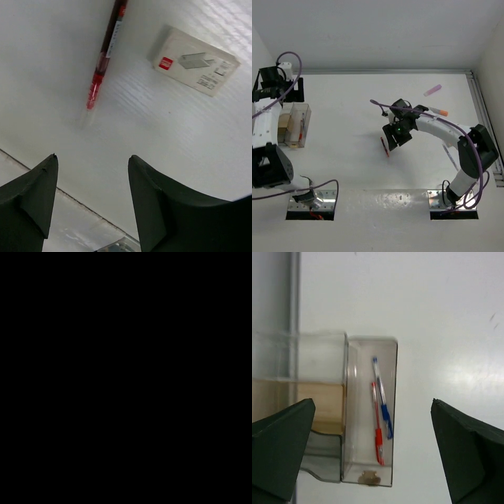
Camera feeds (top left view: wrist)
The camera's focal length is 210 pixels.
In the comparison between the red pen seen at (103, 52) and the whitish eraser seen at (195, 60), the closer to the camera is the whitish eraser.
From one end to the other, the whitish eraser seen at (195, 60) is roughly 0.053m.
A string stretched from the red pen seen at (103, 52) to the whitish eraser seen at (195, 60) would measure 0.072m.
